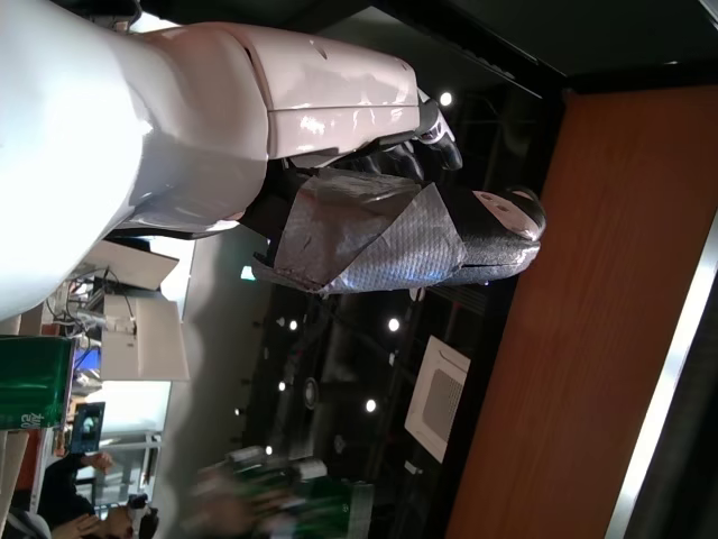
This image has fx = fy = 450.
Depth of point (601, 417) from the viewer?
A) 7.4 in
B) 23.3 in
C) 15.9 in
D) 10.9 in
B
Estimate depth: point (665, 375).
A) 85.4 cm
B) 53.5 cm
B
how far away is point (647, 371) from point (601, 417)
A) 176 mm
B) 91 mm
B
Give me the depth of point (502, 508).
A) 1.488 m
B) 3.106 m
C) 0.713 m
C
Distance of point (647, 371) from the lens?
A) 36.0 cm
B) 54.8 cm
B
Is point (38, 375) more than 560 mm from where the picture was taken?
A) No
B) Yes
A
